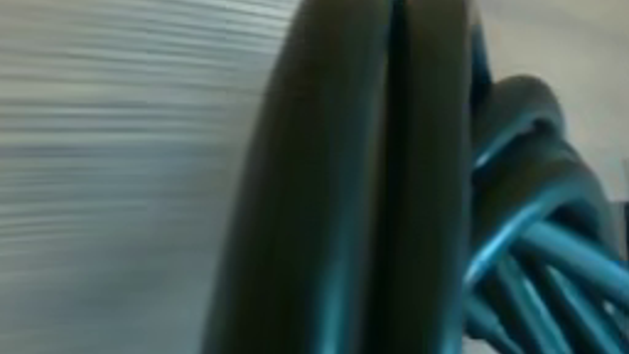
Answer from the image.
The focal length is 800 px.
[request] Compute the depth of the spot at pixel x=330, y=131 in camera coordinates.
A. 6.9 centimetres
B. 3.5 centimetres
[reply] A
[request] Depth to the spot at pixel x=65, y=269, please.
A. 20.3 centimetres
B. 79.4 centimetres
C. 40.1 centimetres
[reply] A
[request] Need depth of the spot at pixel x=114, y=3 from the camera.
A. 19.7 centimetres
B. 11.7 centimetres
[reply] A
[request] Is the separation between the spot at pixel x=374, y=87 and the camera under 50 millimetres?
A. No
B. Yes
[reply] A
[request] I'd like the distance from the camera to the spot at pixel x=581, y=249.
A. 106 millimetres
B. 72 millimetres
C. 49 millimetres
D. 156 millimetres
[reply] A
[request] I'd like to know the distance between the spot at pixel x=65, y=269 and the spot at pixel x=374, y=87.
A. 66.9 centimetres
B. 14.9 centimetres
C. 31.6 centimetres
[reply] B
